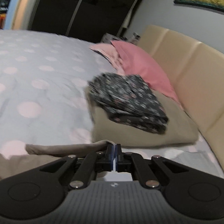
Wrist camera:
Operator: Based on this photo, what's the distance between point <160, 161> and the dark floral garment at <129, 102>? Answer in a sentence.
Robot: The direct distance between point <160, 161> and the dark floral garment at <129, 102> works out to 0.308 meters.
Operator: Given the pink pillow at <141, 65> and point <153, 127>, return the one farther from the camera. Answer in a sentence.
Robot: Depth comparison of the pink pillow at <141, 65> and point <153, 127>: the farther is the pink pillow at <141, 65>.
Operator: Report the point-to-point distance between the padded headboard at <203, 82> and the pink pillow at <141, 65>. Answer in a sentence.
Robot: The Euclidean distance from the padded headboard at <203, 82> to the pink pillow at <141, 65> measures 0.452 meters.
